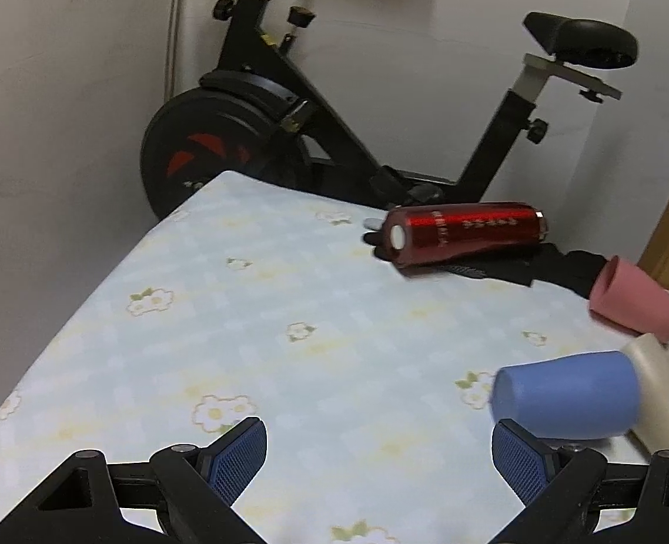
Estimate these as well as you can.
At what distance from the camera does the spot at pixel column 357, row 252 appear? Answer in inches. Roughly 17.8 inches
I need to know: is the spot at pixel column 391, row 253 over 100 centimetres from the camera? No
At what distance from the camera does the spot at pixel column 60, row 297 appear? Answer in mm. Roughly 888 millimetres
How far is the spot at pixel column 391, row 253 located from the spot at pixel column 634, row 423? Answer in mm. Roughly 279 millimetres
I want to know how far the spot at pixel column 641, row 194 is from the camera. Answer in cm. Roughly 59.9 centimetres
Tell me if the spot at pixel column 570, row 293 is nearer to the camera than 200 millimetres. No
